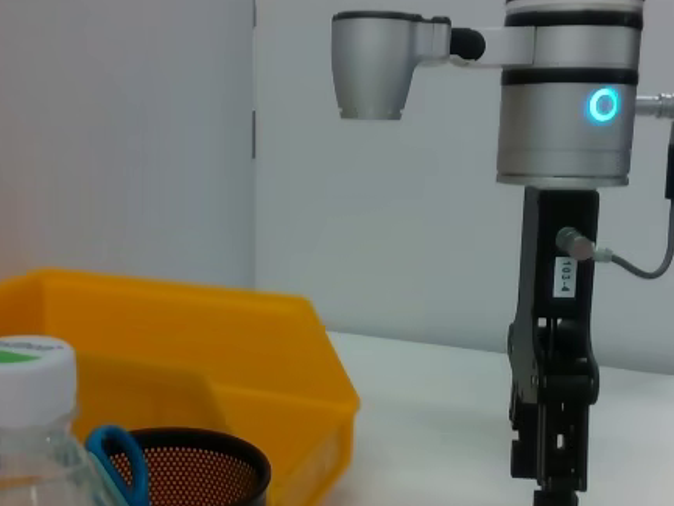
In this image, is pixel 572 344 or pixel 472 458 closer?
pixel 572 344

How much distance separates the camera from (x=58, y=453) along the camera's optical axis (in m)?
0.261

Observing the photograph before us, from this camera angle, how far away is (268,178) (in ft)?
2.952

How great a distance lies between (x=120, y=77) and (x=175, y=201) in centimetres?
12.6

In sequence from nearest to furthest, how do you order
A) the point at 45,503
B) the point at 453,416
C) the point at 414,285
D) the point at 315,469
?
1. the point at 45,503
2. the point at 315,469
3. the point at 453,416
4. the point at 414,285

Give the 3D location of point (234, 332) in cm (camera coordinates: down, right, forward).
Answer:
(4.7, -6.1, 55.5)

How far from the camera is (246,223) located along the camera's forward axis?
35.65 inches

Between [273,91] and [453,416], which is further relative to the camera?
[273,91]

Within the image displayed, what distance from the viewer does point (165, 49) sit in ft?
2.393

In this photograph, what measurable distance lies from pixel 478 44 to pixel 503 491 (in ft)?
1.012

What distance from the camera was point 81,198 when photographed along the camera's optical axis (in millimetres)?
641

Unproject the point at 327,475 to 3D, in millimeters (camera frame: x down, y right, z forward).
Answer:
(122, -5, 512)

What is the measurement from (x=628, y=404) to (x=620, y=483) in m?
0.145

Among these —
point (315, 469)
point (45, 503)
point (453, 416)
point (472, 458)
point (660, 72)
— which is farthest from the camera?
point (660, 72)

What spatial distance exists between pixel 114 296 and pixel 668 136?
470 millimetres

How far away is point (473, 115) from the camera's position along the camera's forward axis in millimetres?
828

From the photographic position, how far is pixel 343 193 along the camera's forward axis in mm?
880

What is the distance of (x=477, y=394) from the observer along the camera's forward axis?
0.739m

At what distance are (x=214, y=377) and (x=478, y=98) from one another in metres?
0.383

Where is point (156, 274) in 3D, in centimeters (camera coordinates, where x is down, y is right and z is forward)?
(1.7, -14.3, 74.8)

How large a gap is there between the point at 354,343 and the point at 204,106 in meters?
0.249

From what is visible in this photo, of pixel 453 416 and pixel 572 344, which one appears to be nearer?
pixel 572 344

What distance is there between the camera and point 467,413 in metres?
0.701
